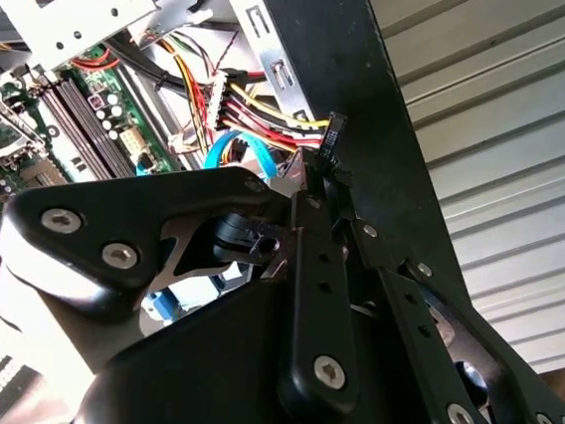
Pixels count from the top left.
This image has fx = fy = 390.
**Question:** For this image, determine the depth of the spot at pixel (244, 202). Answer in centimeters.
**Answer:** It's about 10.8 centimeters away.

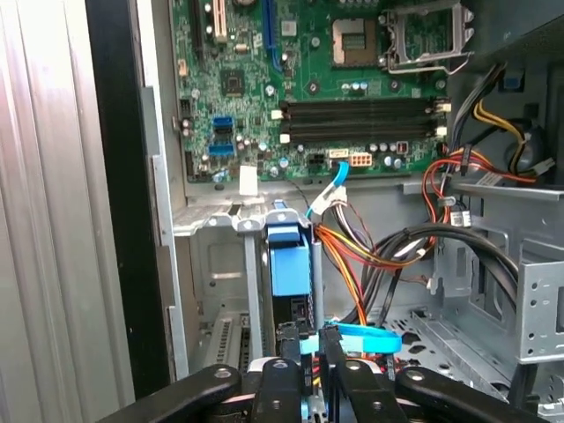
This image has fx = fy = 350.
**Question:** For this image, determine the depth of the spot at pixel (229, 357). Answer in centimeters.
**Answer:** It's about 27.2 centimeters away.

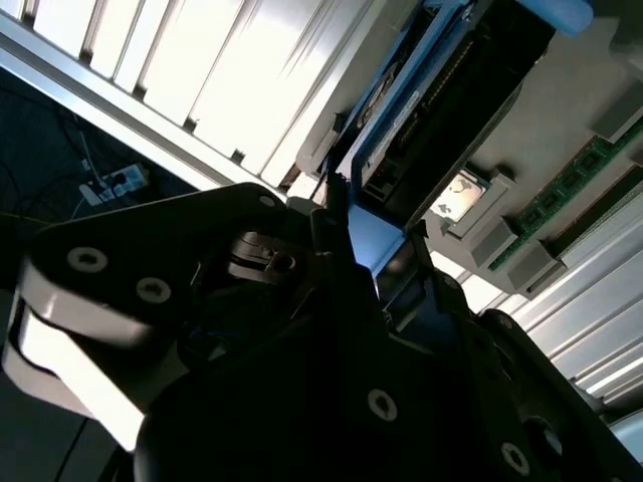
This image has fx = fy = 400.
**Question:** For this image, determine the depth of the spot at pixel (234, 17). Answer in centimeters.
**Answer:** It's about 24.1 centimeters away.

